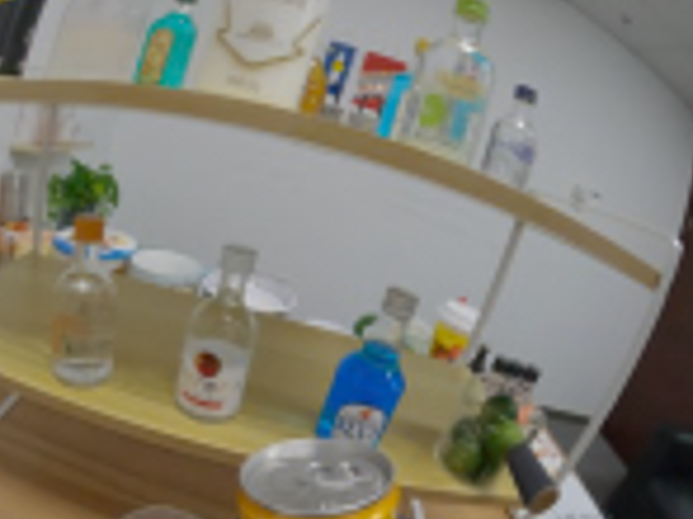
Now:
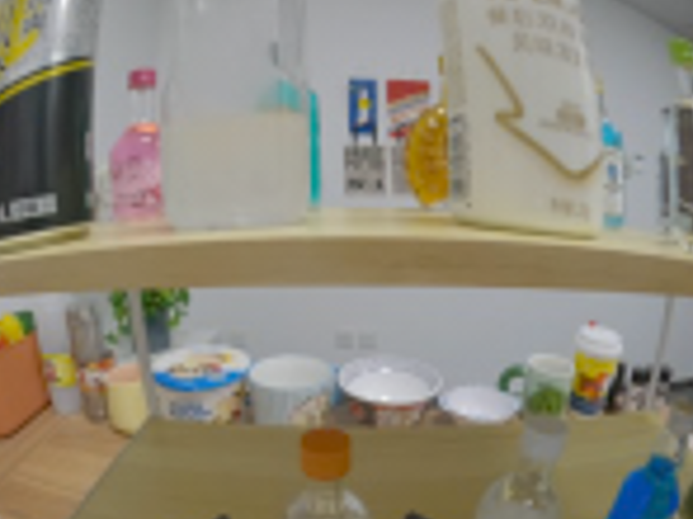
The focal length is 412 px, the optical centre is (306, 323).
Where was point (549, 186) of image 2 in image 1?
[230, 69]
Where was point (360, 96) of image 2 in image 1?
[336, 59]
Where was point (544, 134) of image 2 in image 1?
[236, 40]
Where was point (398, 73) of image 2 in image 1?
[380, 48]
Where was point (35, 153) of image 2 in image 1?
[0, 35]
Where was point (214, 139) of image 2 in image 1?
[75, 37]
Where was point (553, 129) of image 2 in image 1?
[244, 38]
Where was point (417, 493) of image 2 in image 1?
hidden
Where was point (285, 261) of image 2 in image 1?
[71, 90]
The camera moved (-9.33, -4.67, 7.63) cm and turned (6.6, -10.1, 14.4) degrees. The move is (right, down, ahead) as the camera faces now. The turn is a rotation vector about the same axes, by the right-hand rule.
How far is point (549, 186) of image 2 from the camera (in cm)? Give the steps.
Match in image 1: (230, 69)
Lens distortion: too large to triangulate
Depth by eye: about 9.1 cm
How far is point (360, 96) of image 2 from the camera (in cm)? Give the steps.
Match in image 1: (336, 59)
Lens distortion: too large to triangulate
Depth by eye: about 167.8 cm
